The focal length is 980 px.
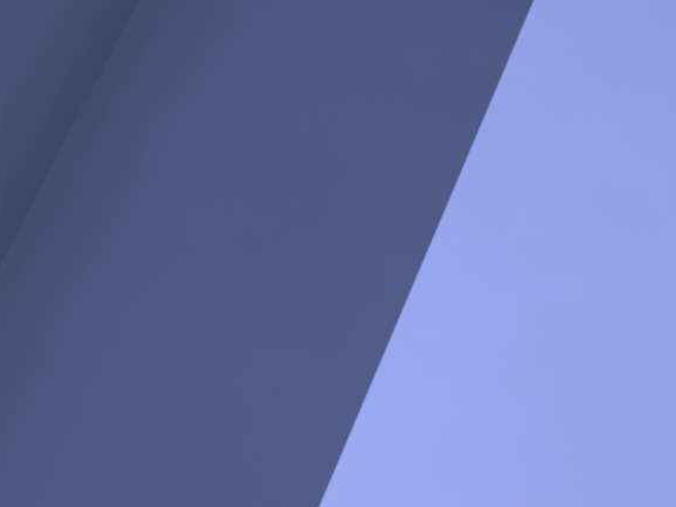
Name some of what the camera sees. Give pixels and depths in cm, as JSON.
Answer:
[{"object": "bin", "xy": [348, 251], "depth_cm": 21.7}]

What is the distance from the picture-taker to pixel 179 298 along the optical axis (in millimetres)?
220

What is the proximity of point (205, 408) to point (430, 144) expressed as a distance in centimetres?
7.7

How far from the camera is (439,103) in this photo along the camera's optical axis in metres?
0.223

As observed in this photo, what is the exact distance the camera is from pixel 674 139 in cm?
21.1

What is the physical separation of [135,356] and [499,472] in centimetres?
8.3

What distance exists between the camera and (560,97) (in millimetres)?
218

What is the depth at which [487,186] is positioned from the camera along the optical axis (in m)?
0.215

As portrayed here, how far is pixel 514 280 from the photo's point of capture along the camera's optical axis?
0.682ft

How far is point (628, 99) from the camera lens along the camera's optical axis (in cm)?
21.5

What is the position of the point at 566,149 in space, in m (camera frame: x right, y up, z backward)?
(0.050, 0.023, -0.215)

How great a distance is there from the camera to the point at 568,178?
21.2cm

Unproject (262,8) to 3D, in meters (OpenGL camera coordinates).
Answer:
(-0.018, 0.060, -0.240)
